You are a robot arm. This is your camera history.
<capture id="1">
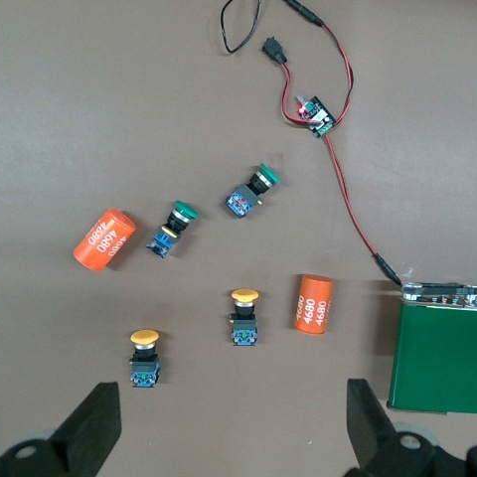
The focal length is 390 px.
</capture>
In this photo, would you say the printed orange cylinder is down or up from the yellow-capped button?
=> up
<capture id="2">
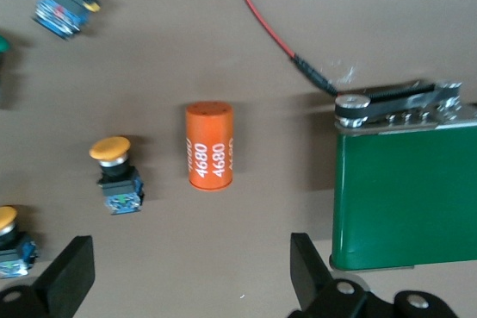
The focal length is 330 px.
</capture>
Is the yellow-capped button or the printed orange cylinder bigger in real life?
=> printed orange cylinder
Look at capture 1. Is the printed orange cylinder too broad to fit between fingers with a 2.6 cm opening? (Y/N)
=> Y
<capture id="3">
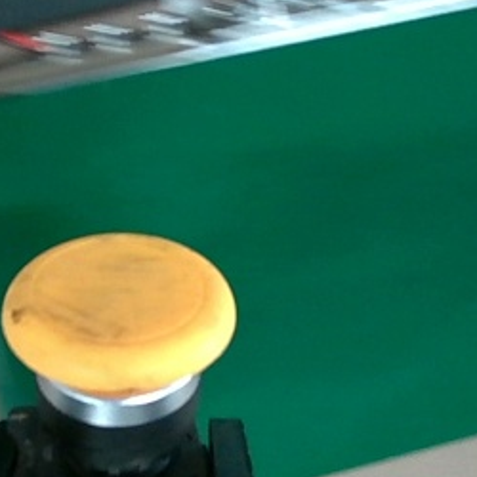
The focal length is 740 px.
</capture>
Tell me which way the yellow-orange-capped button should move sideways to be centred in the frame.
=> right
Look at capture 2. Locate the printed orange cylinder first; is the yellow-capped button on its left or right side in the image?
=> left
